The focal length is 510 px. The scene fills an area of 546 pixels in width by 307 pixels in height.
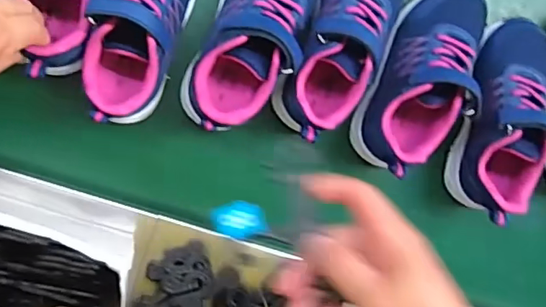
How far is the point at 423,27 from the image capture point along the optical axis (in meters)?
0.432

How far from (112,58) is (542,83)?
0.366m

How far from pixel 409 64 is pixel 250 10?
0.465 feet

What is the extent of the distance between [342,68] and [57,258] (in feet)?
0.805

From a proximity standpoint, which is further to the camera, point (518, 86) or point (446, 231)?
point (446, 231)

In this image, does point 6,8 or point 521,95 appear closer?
point 6,8

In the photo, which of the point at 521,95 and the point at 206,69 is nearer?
the point at 206,69

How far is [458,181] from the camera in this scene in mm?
484

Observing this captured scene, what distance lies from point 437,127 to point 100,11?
286 millimetres

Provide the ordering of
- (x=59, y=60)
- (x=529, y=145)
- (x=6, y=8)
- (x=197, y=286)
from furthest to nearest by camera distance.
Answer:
1. (x=529, y=145)
2. (x=197, y=286)
3. (x=59, y=60)
4. (x=6, y=8)

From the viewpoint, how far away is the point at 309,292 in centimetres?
32.9

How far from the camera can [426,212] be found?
2.311 feet

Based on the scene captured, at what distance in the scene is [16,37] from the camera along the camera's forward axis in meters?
0.313

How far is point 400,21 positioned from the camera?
0.454 metres

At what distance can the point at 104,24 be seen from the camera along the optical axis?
1.161 feet

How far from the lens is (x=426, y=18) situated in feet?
1.421

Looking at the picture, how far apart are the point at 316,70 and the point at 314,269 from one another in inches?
7.32

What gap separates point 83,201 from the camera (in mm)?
443

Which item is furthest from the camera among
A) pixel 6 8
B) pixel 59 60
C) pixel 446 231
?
pixel 446 231

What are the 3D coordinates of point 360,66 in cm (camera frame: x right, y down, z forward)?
(6.7, -6.9, 40.0)

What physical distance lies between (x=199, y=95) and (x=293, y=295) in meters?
0.159

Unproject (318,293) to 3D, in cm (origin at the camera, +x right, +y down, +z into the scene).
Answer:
(2.7, 8.4, 32.9)

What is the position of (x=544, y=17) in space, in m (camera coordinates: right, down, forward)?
(0.255, -0.130, 0.491)
